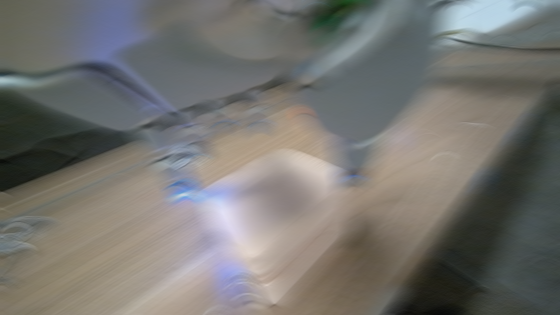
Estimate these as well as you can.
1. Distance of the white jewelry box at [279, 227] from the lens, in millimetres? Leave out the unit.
127
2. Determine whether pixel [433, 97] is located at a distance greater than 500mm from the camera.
no
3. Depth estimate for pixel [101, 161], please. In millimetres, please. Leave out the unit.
553
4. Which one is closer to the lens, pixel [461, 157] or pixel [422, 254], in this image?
pixel [422, 254]
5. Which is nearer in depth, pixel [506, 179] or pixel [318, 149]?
pixel [318, 149]
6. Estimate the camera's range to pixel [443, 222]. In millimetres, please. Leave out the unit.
160
